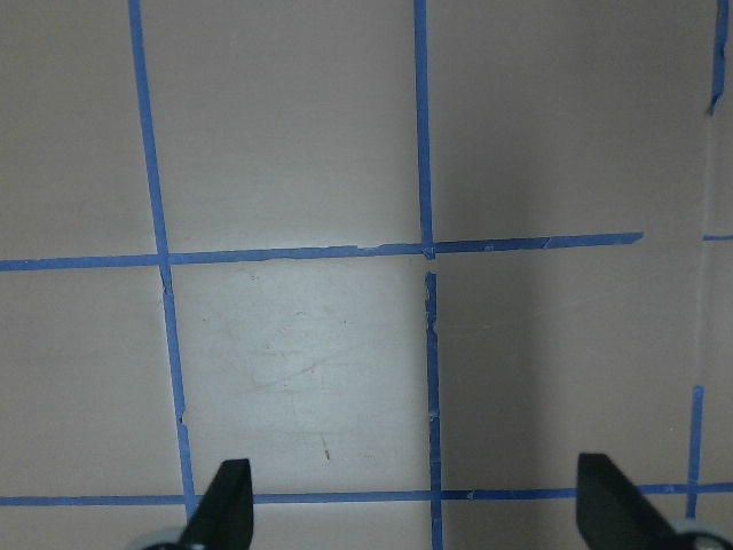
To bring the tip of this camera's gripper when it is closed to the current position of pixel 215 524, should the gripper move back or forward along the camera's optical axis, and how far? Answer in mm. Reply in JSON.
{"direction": "back", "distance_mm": 47}

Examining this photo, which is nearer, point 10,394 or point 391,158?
point 391,158

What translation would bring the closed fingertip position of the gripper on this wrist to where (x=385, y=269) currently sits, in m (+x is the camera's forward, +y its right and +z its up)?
(0.319, 0.001, 0.062)

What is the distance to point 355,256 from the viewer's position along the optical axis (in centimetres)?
47.8

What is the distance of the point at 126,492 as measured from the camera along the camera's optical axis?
1.730 ft

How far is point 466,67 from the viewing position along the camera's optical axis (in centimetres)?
44.7

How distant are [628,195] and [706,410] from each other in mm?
215

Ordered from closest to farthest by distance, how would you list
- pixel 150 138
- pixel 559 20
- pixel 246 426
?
pixel 559 20, pixel 150 138, pixel 246 426

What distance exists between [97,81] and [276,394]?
0.323m

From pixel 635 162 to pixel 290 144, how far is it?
0.298 m

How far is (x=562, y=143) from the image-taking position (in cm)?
45.4

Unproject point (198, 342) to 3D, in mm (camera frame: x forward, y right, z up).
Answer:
(499, -163, -64)

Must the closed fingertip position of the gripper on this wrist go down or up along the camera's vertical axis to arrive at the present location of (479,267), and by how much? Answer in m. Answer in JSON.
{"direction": "up", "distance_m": 0.064}

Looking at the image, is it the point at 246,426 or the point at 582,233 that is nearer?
the point at 582,233

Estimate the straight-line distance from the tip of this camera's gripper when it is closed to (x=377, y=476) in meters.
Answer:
0.378

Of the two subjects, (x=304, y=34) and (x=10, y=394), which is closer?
(x=304, y=34)

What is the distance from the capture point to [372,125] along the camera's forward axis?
459 millimetres

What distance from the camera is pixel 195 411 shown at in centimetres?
51.0

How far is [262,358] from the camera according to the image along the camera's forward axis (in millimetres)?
498

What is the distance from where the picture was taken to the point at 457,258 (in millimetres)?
475

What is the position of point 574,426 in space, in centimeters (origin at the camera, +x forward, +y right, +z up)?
(49.6, 19.0, -14.3)

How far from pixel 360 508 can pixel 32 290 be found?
14.78 inches

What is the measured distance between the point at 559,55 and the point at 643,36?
0.069 metres

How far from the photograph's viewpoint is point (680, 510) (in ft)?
1.657

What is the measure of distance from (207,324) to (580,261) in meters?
0.344

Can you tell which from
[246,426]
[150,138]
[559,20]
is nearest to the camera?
[559,20]

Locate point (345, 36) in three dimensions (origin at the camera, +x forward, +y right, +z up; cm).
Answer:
(44.7, -2.2, 20.1)
